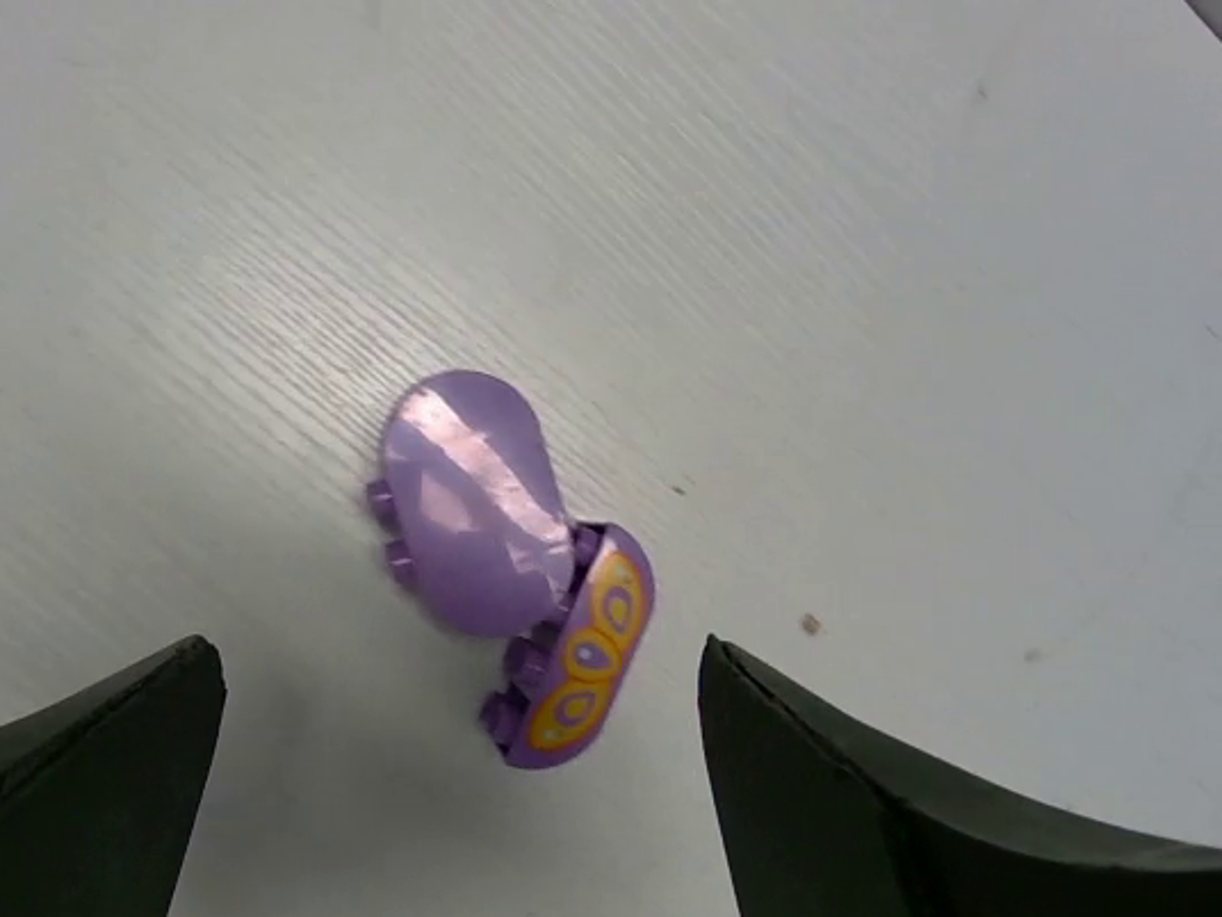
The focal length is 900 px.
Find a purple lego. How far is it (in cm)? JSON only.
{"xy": [466, 491], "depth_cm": 20.8}
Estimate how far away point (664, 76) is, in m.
0.24
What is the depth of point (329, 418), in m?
0.23
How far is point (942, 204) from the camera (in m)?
0.26
